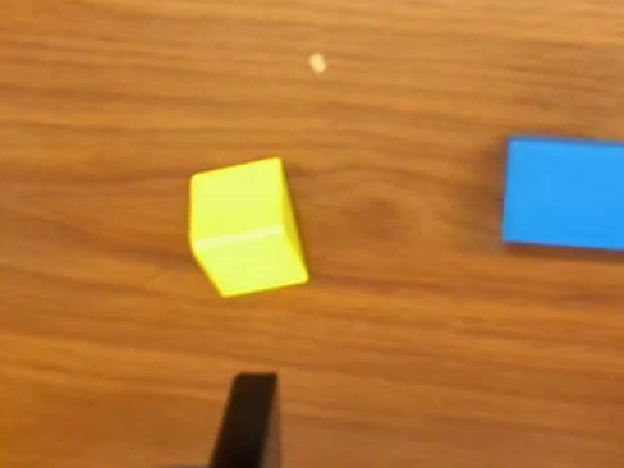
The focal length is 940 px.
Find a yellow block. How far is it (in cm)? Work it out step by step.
Location: (241, 224)
Endpoints: (230, 166), (256, 290)
Size in the image = sqrt((256 - 230)^2 + (290 - 166)^2) = 127 px
True size: about 4.1 cm
Distance from the camera = focal length * true size / size in the image = 940 * 4.1 / 127 = 30.3 cm
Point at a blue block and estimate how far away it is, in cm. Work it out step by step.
Location: (599, 196)
Endpoints: (612, 249), (620, 144)
Size in the image = sqrt((620 - 612)^2 + (249 - 144)^2) = 105 px
True size: about 3.1 cm
Distance from the camera = focal length * true size / size in the image = 940 * 3.1 / 105 = 27.8 cm
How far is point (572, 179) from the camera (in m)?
0.275
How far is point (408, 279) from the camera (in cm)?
30.8
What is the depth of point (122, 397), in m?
0.329
